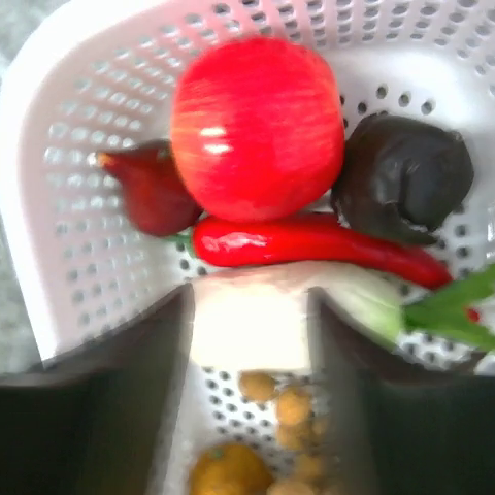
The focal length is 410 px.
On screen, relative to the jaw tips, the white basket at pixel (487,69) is higher.
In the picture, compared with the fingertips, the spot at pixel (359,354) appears lower.
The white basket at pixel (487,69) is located 13.9 cm from the end effector's fingertips.
